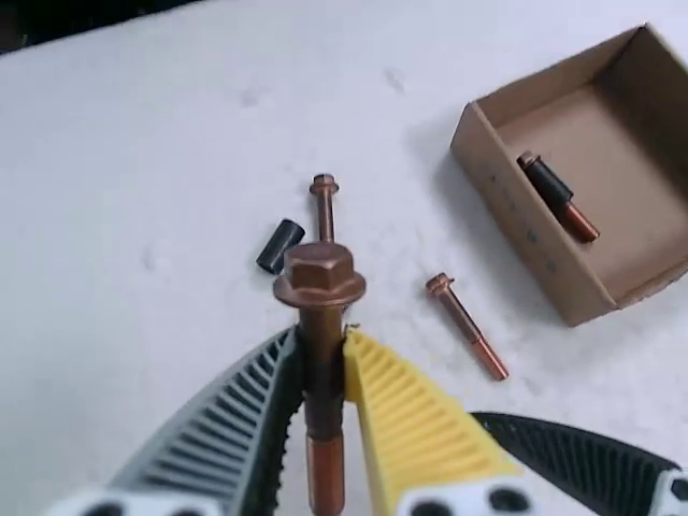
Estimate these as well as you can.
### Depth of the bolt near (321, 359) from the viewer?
approximately 11.7 cm

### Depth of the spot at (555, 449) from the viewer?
approximately 14.3 cm

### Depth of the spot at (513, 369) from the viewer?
approximately 30.3 cm

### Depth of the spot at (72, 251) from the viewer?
approximately 32.5 cm

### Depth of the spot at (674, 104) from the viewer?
approximately 33.8 cm

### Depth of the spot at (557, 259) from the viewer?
approximately 29.3 cm

